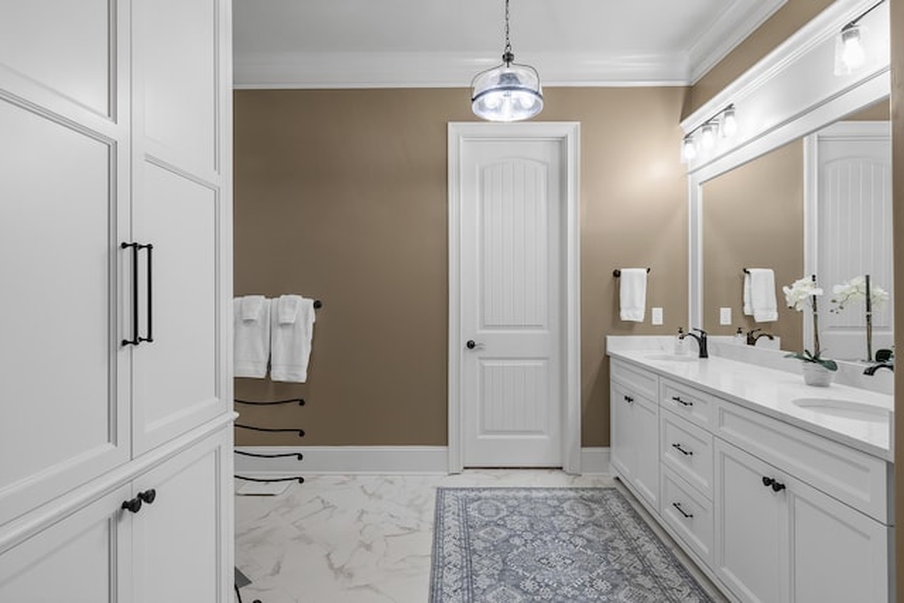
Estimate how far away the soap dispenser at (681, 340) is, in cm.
298.6
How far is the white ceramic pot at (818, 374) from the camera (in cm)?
196.1
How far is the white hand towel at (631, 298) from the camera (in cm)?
312.7
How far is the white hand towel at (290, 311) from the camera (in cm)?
309.2
